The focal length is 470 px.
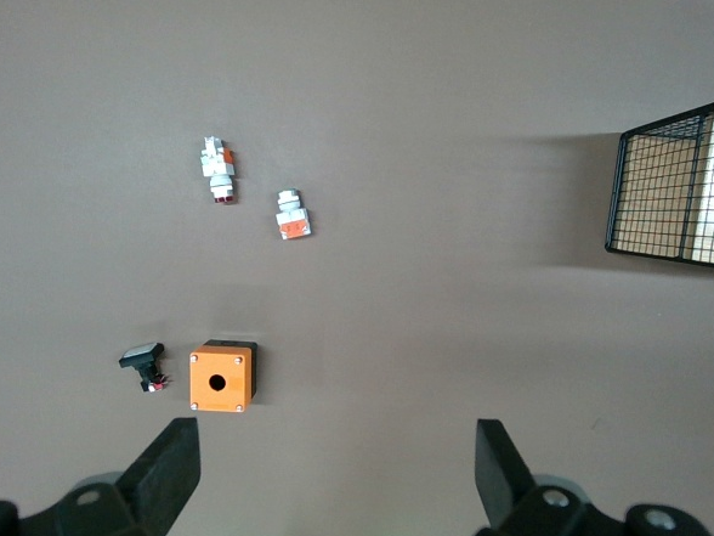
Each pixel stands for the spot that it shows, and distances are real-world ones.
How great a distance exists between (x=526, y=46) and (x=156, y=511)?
653 mm

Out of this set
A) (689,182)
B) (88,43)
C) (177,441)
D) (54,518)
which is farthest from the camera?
(88,43)

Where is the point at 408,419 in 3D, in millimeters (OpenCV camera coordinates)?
(73, 215, 665)

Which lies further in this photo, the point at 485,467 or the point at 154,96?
the point at 154,96

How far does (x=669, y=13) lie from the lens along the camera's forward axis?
59.0cm

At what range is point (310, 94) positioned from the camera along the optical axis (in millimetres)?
620

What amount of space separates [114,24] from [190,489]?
669mm

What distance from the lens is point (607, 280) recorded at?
0.630 meters

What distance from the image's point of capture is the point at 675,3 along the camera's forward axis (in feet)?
1.931

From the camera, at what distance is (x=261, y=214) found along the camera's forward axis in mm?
641

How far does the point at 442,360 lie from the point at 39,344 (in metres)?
0.572

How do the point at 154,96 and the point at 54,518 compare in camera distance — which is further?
the point at 154,96

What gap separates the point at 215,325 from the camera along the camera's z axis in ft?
2.172

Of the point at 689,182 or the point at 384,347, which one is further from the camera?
the point at 384,347

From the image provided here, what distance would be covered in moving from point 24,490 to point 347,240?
0.605 m

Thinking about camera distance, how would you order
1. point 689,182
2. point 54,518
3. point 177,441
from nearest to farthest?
1. point 54,518
2. point 177,441
3. point 689,182

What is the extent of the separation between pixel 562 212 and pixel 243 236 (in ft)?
1.420

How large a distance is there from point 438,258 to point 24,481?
27.07 inches

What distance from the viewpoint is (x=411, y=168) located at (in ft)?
2.054

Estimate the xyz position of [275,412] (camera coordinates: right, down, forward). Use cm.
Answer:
(-11.7, 20.6, 67.3)

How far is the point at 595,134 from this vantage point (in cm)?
61.1

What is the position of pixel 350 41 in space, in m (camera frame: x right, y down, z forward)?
(-0.008, -0.294, 0.610)

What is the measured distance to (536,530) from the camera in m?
0.092
